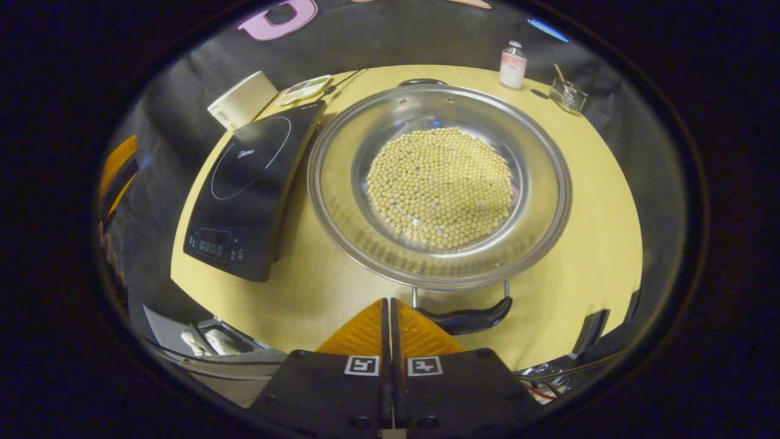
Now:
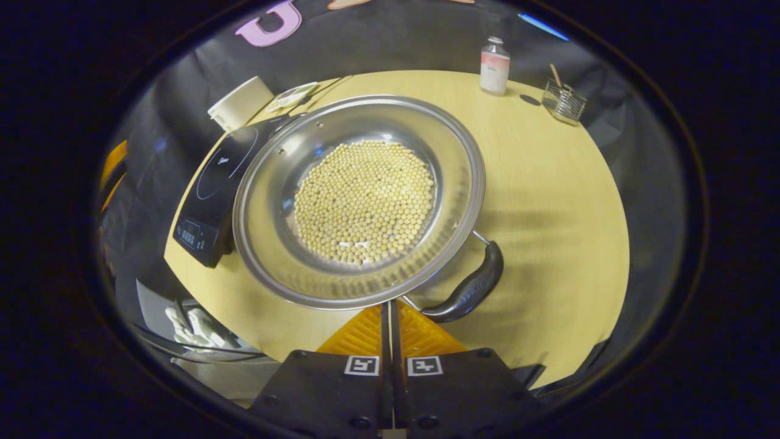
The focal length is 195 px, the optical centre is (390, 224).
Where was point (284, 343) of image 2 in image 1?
hidden
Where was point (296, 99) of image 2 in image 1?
[314, 90]
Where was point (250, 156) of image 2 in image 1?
[293, 141]
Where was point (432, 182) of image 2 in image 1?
[505, 164]
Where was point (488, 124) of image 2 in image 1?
hidden
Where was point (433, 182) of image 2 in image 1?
[506, 164]
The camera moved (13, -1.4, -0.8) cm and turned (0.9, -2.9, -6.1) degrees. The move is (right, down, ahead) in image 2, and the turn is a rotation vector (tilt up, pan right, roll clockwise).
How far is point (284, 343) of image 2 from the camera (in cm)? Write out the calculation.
In image 1: hidden, so can't triangulate
Depth ≈ 18.7 cm
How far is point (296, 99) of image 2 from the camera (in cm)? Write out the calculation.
In image 1: (314, 90)
Lens distortion: too large to triangulate
Depth ≈ 40.1 cm
